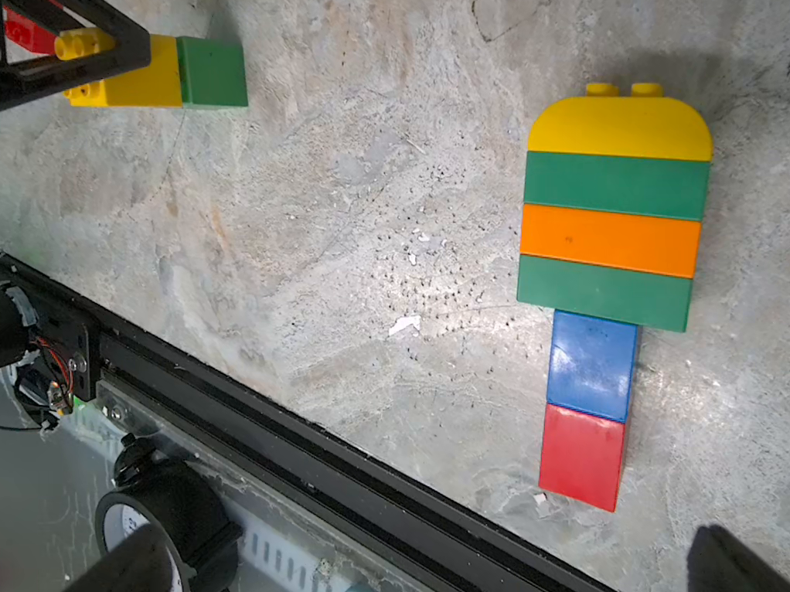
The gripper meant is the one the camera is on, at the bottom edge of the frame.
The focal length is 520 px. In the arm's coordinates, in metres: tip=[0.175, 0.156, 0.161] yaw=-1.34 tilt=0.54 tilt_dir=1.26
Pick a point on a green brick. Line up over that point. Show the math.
Green brick: pixel (633, 297)
Going straight down, the gripper lands at: (573, 339)
Gap right in the picture: about 0.020 m
Gap up in the picture: about 0.019 m
Picture right, in the arm's axes = (cos(yaw), sin(yaw)) = (cos(-1.34), sin(-1.34)) = (0.229, -0.973)
Picture up, in the arm's axes = (-sin(yaw), cos(yaw)) = (0.973, 0.229)
Move = gap right * picture right + gap up * picture up = 0.020 * (0.229, -0.973) + 0.019 * (0.973, 0.229) = (0.023, -0.015) m
Goal = tip + move = (0.175, 0.156) + (0.023, -0.015) = (0.198, 0.141) m
Length of the move = sqrt(0.023^2 + (-0.015)^2) = 0.027 m
Lined up to begin with (within 0.02 m)? 0.027 >= 0.02, so no
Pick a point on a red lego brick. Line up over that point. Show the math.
Red lego brick: pixel (581, 439)
Going straight down, the gripper lands at: (573, 339)
Gap right in the picture: about 0.005 m
Gap up in the picture: about -0.039 m
Picture right, in the arm's axes = (cos(yaw), sin(yaw)) = (cos(-1.34), sin(-1.34)) = (0.229, -0.973)
Picture up, in the arm's axes = (-sin(yaw), cos(yaw)) = (0.973, 0.229)
Move = gap right * picture right + gap up * picture up = 0.005 * (0.229, -0.973) + (-0.039) * (0.973, 0.229) = (-0.037, -0.014) m
Goal = tip + move = (0.175, 0.156) + (-0.037, -0.014) = (0.138, 0.142) m
Length of the move = sqrt((-0.037)^2 + (-0.014)^2) = 0.040 m
Lined up to begin with (within 0.02 m)? 0.040 >= 0.02, so no
